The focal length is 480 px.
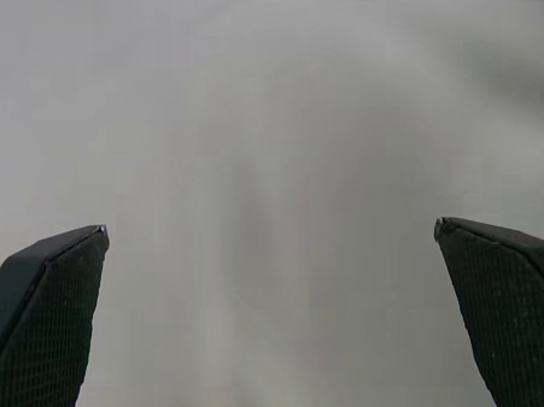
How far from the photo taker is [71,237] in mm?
87

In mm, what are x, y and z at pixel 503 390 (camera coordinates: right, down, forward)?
(38, 31, 80)

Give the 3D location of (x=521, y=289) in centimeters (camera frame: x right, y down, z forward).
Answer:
(3.8, 1.3, 7.5)

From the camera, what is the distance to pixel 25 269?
0.226 ft

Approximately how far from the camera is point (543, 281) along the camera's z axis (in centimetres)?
7.1

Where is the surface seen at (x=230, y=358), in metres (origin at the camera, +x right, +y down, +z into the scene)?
(-0.016, 0.061, 0.184)

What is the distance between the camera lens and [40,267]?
0.227 ft

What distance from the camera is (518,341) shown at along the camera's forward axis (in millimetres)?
76

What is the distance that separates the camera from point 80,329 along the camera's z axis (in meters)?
0.080

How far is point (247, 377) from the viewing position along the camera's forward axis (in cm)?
18.1

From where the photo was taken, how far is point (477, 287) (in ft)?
0.291

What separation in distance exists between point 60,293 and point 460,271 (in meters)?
0.074

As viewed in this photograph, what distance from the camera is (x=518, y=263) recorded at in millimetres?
77

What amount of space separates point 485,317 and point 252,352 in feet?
0.384

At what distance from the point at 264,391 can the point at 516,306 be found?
0.123 m
